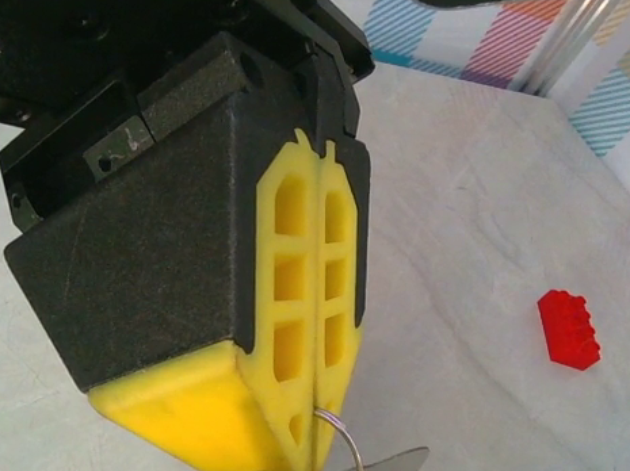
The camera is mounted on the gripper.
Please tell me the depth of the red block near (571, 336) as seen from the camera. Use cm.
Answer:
42.3 centimetres
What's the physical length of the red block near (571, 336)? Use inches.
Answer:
2.7 inches
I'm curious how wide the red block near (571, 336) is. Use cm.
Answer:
3.7 centimetres
